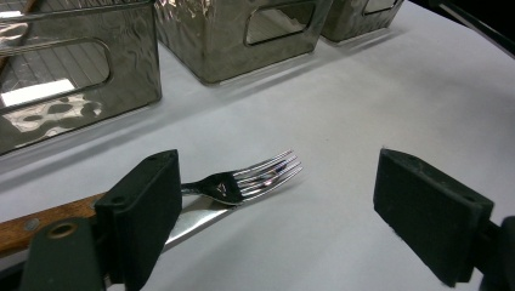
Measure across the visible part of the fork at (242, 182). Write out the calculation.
Actual span ≈ 2.3 cm
Edges: (238, 169), (248, 201)
Apparent span = √((248 - 238)² + (201 - 169)²) = 34 px
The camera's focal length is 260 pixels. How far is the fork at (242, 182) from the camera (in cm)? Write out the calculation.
Distance = focal length × actual span / apparent span = 260 × 2.3 / 34 = 17.6 cm
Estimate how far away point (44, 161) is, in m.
0.157
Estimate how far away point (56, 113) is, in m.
0.156
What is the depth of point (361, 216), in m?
0.170
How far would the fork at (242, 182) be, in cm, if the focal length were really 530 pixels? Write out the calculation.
Distance = focal length × actual span / apparent span = 530 × 2.3 / 34 = 35.9 cm
